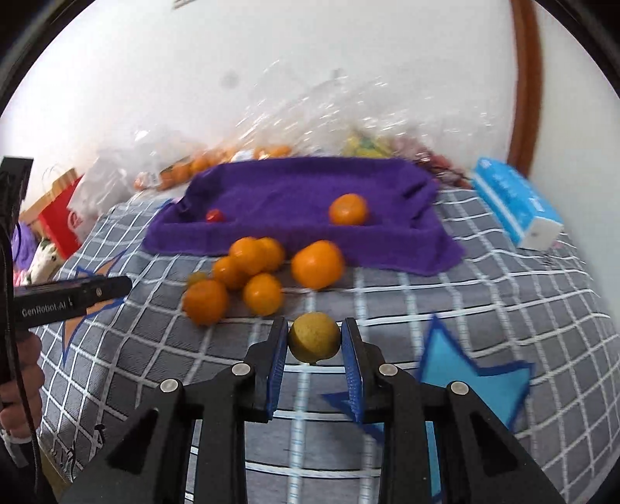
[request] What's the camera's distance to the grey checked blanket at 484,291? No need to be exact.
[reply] 18cm
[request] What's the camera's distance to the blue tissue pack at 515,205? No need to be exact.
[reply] 22cm
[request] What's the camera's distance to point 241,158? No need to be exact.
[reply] 42cm
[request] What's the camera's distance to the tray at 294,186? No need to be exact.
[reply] 36cm
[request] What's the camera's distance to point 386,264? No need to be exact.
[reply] 22cm
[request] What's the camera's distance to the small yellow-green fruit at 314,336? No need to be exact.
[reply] 11cm
